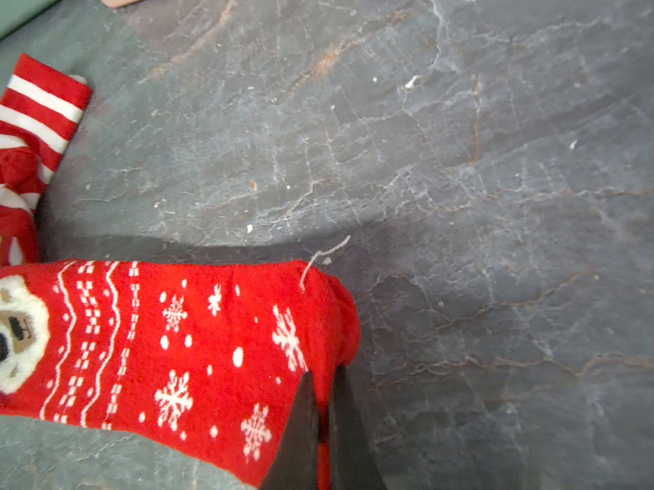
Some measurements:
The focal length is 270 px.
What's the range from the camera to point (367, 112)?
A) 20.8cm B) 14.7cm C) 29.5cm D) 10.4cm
B
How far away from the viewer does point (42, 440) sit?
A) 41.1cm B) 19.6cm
B
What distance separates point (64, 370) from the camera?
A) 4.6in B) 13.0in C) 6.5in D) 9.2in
C
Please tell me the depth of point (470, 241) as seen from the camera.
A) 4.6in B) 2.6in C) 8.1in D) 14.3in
A
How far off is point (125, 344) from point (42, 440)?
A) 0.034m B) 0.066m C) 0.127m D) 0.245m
C
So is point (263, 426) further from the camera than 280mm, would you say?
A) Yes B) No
B
